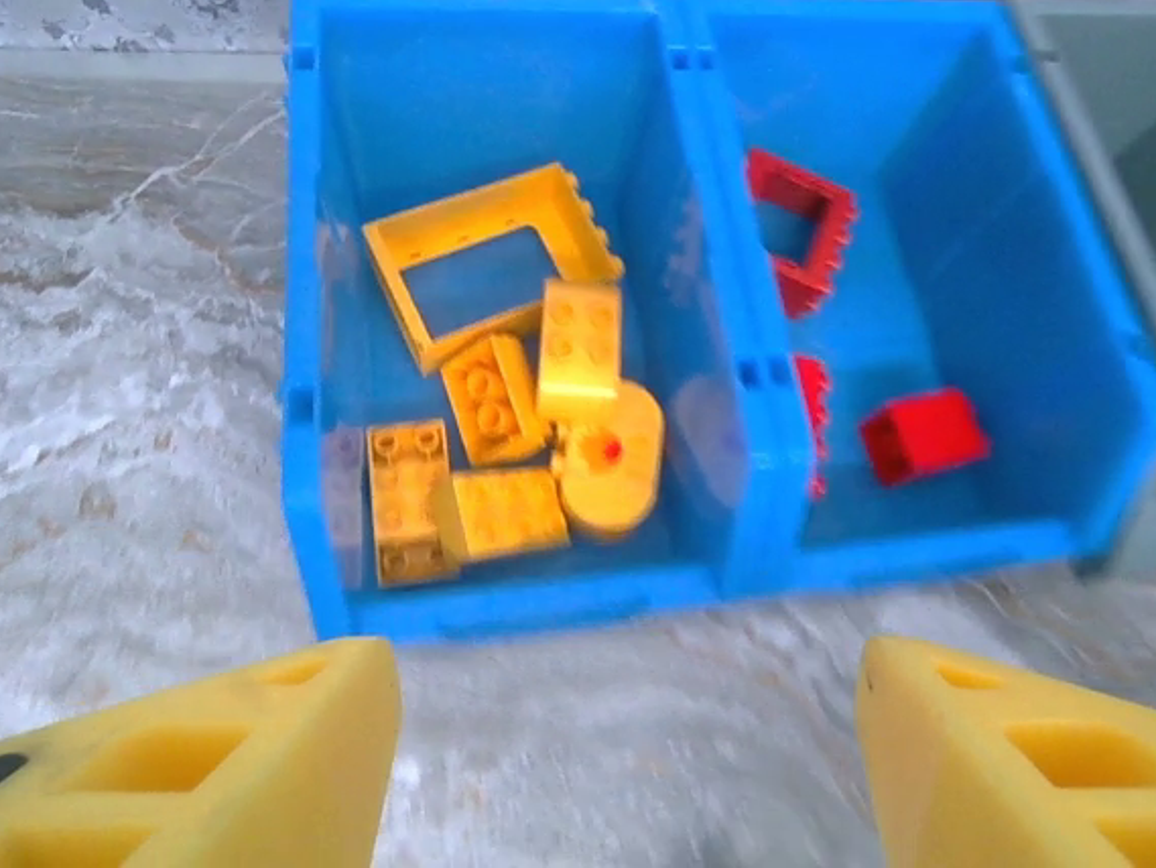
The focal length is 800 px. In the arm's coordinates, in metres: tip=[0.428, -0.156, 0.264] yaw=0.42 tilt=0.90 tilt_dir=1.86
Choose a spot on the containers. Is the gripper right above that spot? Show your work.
Containers: at (527, 604)
Spot straight below the gripper: (526, 732)
Error right in the image ≈ -0.004 m
Error up in the image ≈ 0.040 m
Image right, in the arm's axes = (cos(yaw), sin(yaw)) = (cos(0.42), sin(0.42)) = (0.913, 0.408)
Image up, in the arm's axes = (-sin(yaw), cos(yaw)) = (-0.408, 0.913)
Move = error right × image right + error up × image up = -0.004 × (0.913, 0.408) + 0.040 × (-0.408, 0.913) = (-0.020, 0.035) m
Goal = tip + move = (0.428, -0.156) + (-0.020, 0.035) = (0.408, -0.121) m
Distance to move = √((-0.020)² + 0.035²) = 0.040 m
Lined up (within 0.02 m)? 0.040 ≥ 0.02, so no
